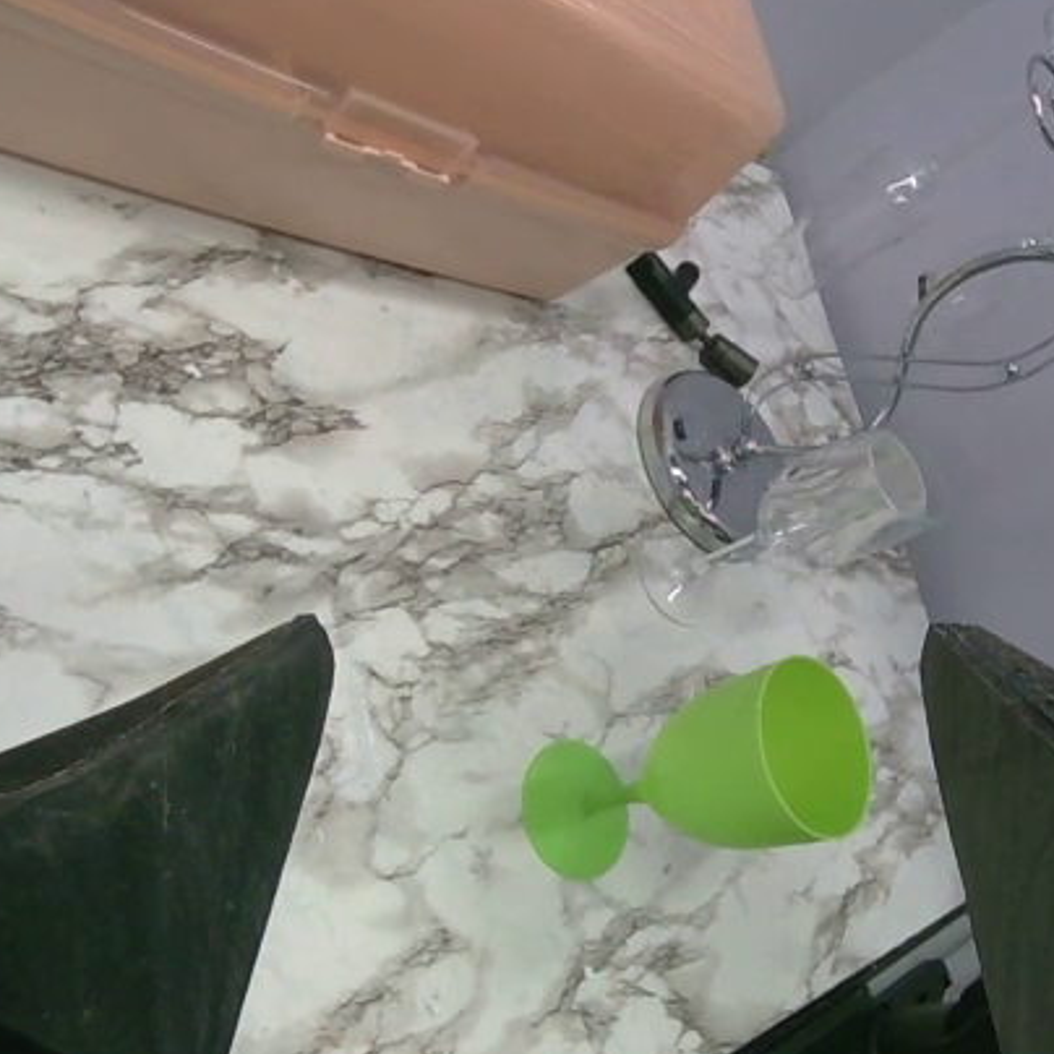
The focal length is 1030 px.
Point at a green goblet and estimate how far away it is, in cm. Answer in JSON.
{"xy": [763, 763], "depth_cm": 42.7}
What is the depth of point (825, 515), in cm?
58.8
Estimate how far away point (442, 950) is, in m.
0.471
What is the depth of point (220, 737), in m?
0.111
